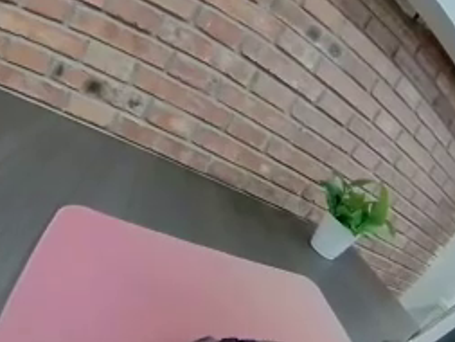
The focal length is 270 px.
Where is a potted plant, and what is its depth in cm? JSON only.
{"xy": [360, 211], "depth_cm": 63.2}
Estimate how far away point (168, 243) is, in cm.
36.6
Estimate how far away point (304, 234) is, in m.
0.718
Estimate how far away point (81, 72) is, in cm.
50.5
